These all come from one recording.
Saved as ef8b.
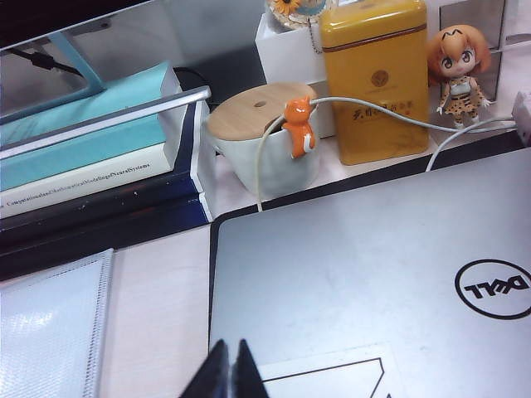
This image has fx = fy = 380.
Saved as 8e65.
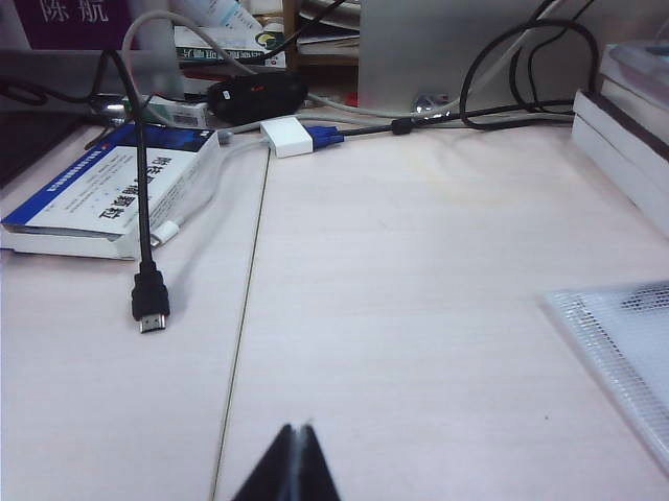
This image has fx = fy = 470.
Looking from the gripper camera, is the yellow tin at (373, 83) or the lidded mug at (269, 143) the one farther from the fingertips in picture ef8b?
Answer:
the yellow tin
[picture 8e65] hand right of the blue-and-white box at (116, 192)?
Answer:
yes
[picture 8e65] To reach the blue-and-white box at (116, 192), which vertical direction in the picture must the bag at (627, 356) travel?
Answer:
up
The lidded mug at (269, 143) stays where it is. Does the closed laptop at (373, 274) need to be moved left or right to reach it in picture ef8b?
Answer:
left
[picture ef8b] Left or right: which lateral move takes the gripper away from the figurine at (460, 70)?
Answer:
left
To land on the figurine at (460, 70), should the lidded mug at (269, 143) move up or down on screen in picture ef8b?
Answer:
up
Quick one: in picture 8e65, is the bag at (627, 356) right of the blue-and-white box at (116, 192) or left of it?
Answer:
right
